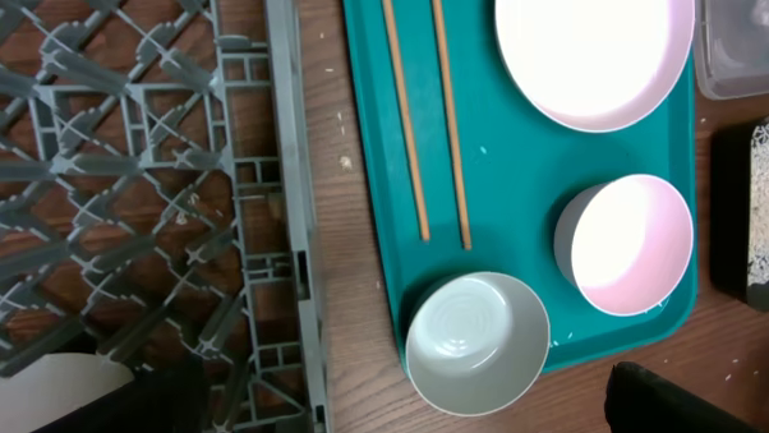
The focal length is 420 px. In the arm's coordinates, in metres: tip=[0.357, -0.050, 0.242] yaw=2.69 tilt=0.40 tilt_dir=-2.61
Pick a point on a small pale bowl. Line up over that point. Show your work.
Small pale bowl: at (629, 243)
Going straight down, the gripper lands at: (338, 234)
Error right in the image ≈ 0.266 m
Error up in the image ≈ -0.011 m
Image right, in the arm's axes = (cos(yaw), sin(yaw)) = (cos(2.69), sin(2.69)) = (-0.900, 0.436)
Image up, in the arm's axes = (-sin(yaw), cos(yaw)) = (-0.436, -0.900)
Move = error right × image right + error up × image up = 0.266 × (-0.900, 0.436) + (-0.011) × (-0.436, -0.900) = (-0.235, 0.126) m
New position = tip + move = (0.357, -0.050) + (-0.235, 0.126) = (0.122, 0.076) m
Distance to move = √((-0.235)² + 0.126²) = 0.267 m
Lined up before moving (within 0.02 m)? 0.267 ≥ 0.02, so no
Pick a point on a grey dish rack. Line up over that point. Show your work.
Grey dish rack: at (141, 155)
Going straight down, the gripper lands at: (338, 234)
Error right in the image ≈ -0.133 m
Error up in the image ≈ 0.059 m
Image right, in the arm's axes = (cos(yaw), sin(yaw)) = (cos(2.69), sin(2.69)) = (-0.900, 0.436)
Image up, in the arm's axes = (-sin(yaw), cos(yaw)) = (-0.436, -0.900)
Move = error right × image right + error up × image up = -0.133 × (-0.900, 0.436) + 0.059 × (-0.436, -0.900) = (0.094, -0.111) m
New position = tip + move = (0.357, -0.050) + (0.094, -0.111) = (0.451, -0.161) m
Distance to move = √(0.094² + (-0.111)²) = 0.145 m
Lined up before moving (within 0.02 m)? 0.145 ≥ 0.02, so no
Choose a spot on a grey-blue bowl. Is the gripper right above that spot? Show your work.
Grey-blue bowl: at (478, 342)
Going straight down, the gripper lands at: (338, 234)
Error right in the image ≈ 0.122 m
Error up in the image ≈ -0.100 m
Image right, in the arm's axes = (cos(yaw), sin(yaw)) = (cos(2.69), sin(2.69)) = (-0.900, 0.436)
Image up, in the arm's axes = (-sin(yaw), cos(yaw)) = (-0.436, -0.900)
Move = error right × image right + error up × image up = 0.122 × (-0.900, 0.436) + (-0.100) × (-0.436, -0.900) = (-0.066, 0.143) m
New position = tip + move = (0.357, -0.050) + (-0.066, 0.143) = (0.291, 0.093) m
Distance to move = √((-0.066)² + 0.143²) = 0.157 m
Lined up (within 0.02 m)? 0.157 ≥ 0.02, so no
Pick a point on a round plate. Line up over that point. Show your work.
Round plate: at (594, 58)
Going straight down, the gripper lands at: (338, 234)
Error right in the image ≈ 0.217 m
Error up in the image ≈ 0.151 m
Image right, in the arm's axes = (cos(yaw), sin(yaw)) = (cos(2.69), sin(2.69)) = (-0.900, 0.436)
Image up, in the arm's axes = (-sin(yaw), cos(yaw)) = (-0.436, -0.900)
Move = error right × image right + error up × image up = 0.217 × (-0.900, 0.436) + 0.151 × (-0.436, -0.900) = (-0.261, -0.041) m
New position = tip + move = (0.357, -0.050) + (-0.261, -0.041) = (0.096, -0.091) m
Distance to move = √((-0.261)² + (-0.041)²) = 0.264 m
Lined up before moving (within 0.02 m)? 0.264 ≥ 0.02, so no
